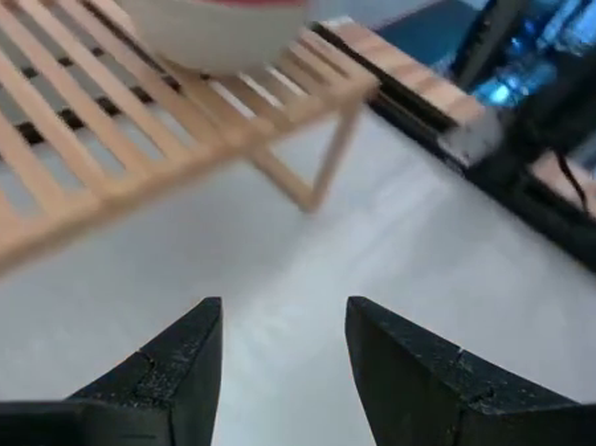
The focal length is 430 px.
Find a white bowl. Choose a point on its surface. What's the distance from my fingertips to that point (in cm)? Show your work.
Where the fingertips would meet: pixel (286, 317), depth ≈ 11.0 cm
White bowl: pixel (220, 39), depth ≈ 27.3 cm
Ahead = object depth − fingertip depth = 27.3 − 11.0 = 16.3 cm
Right of the fingertips ≈ -2.7 cm
Down from the fingertips ≈ -14.9 cm
Total distance = √(ahead² + right² + down²) = √(16.3² + (-2.7)² + (-14.9)²) = 22.2 cm
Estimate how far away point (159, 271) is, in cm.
43.3
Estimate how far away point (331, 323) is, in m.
0.43
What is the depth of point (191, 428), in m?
0.07
